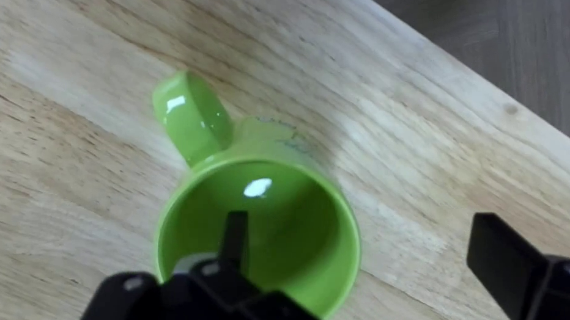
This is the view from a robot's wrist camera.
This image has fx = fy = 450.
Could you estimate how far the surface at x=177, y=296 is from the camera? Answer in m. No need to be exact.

0.11 metres

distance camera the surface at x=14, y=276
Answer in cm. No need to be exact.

28 centimetres

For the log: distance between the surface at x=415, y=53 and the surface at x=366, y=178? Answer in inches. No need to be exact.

3 inches

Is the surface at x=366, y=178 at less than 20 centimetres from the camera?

no

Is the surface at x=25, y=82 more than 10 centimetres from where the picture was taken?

yes

